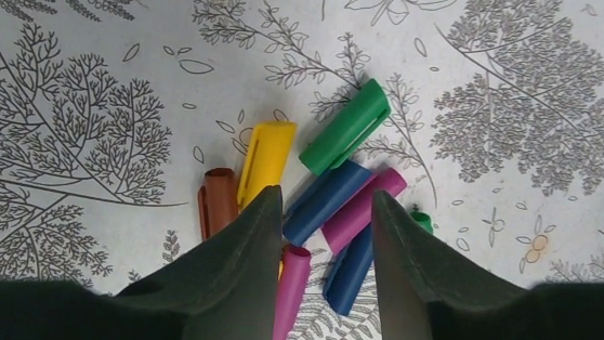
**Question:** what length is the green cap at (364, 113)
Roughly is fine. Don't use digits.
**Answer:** forty millimetres

